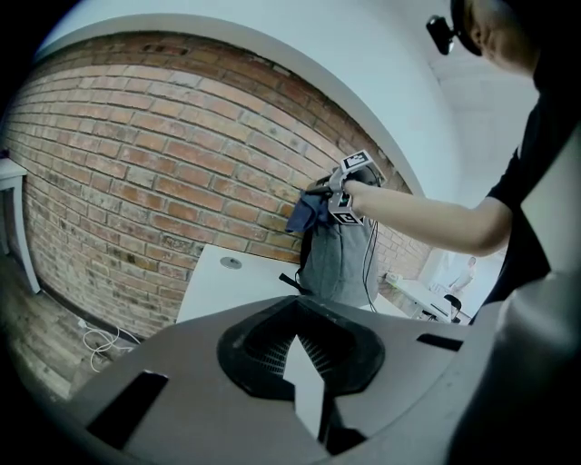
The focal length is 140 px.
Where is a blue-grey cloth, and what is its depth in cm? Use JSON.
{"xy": [311, 211], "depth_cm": 34.7}
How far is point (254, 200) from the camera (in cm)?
44.6
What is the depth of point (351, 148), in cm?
52.4
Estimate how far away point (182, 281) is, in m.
0.421
